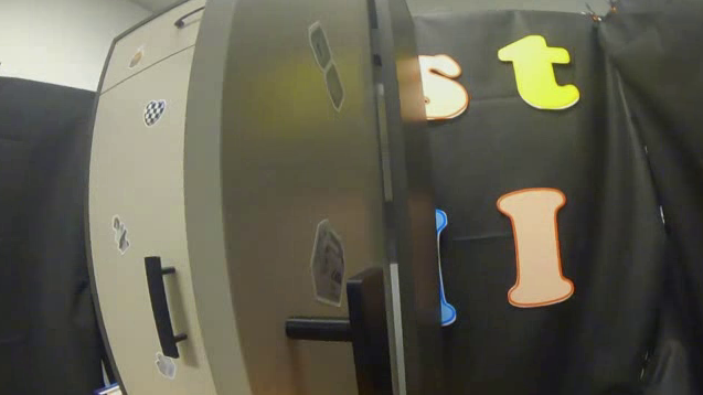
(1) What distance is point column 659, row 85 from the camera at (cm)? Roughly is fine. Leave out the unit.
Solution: 55
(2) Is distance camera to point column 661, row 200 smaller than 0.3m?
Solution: no
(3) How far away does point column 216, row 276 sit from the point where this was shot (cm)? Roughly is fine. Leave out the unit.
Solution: 11
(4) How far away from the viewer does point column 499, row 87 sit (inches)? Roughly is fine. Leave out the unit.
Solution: 33
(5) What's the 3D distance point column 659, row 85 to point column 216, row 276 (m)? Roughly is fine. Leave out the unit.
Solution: 0.92
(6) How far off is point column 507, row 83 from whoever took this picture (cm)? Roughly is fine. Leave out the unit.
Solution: 85
